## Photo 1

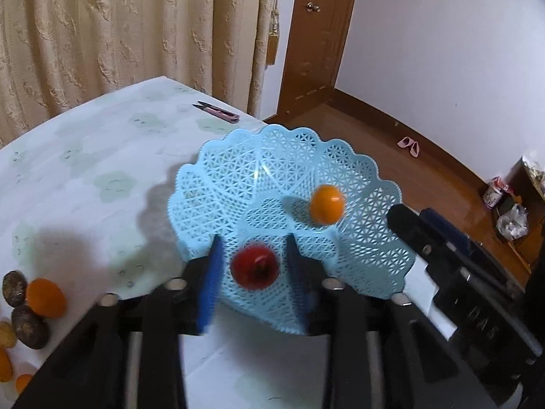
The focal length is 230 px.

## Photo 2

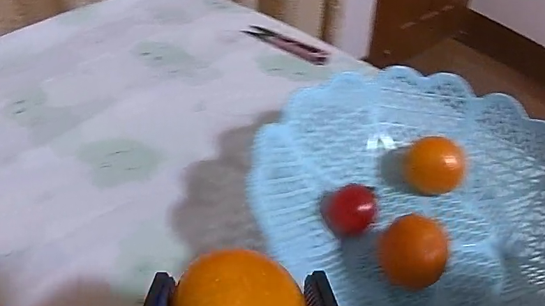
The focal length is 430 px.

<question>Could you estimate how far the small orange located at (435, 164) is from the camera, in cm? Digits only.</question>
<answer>24.4</answer>
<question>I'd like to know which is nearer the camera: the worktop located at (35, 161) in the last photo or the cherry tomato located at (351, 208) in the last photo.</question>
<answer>cherry tomato</answer>
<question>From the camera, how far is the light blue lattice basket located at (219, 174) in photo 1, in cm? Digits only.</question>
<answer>23.1</answer>
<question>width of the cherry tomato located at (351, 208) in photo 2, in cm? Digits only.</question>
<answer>3.1</answer>
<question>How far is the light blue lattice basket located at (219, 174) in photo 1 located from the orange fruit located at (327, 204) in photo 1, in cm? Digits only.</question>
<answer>11.0</answer>
